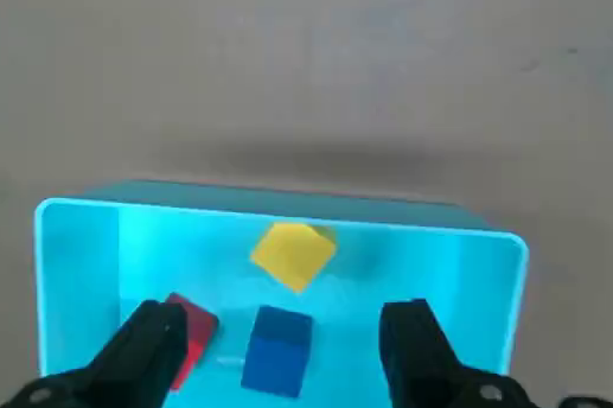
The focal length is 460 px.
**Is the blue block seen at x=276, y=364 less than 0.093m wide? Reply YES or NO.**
YES.

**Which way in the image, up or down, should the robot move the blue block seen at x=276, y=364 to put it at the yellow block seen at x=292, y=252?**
up

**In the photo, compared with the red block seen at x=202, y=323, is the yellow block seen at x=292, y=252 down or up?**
up

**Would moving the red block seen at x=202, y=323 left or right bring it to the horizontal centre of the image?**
right

